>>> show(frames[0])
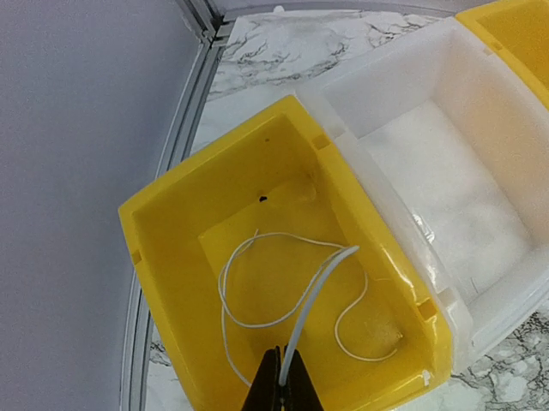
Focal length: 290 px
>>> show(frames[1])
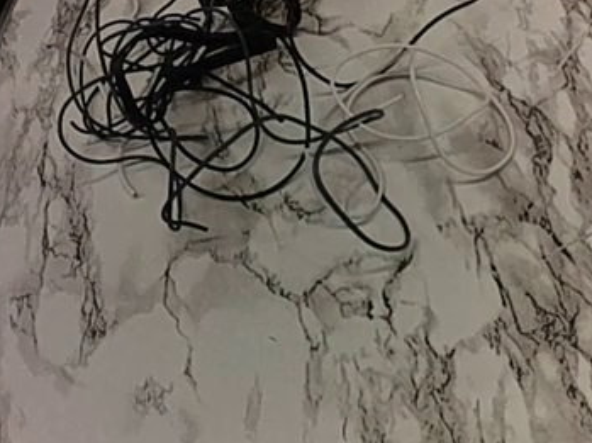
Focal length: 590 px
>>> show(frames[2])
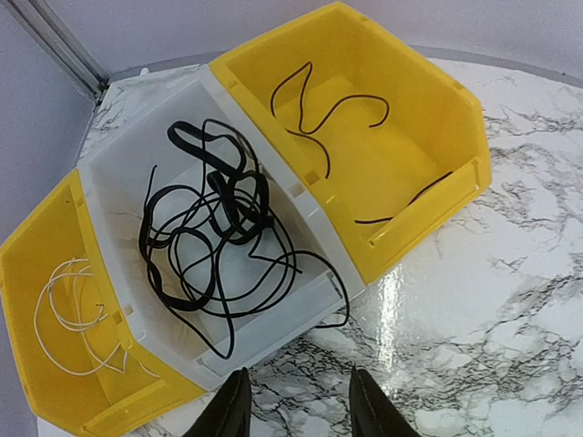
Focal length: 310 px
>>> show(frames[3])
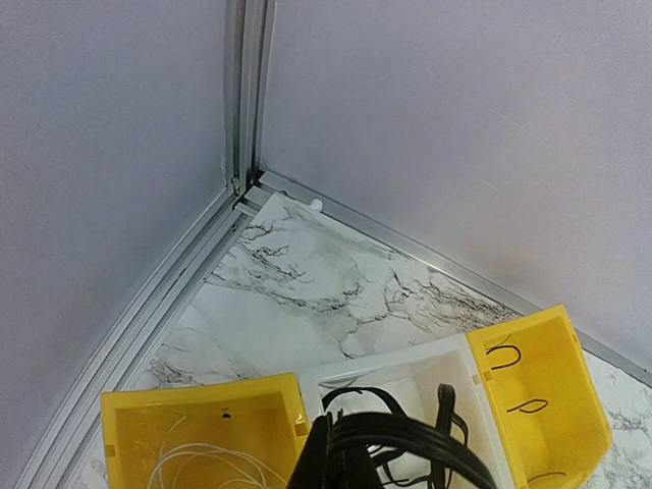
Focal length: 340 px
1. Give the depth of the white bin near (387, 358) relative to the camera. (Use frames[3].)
8 inches
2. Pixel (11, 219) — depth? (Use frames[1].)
11 inches
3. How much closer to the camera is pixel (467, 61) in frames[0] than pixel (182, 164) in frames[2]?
4 inches
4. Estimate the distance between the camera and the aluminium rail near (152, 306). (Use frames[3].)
12 inches
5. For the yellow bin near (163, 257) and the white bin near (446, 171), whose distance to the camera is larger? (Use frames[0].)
The white bin
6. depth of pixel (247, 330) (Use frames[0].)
8 inches
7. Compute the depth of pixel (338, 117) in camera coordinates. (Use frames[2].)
10 inches
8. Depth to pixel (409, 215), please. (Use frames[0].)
5 inches
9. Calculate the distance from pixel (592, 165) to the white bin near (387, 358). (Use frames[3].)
9 inches
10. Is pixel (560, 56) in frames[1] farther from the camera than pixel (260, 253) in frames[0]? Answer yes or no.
Yes
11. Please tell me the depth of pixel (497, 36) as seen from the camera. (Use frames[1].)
10 inches
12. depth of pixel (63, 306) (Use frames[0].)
8 inches
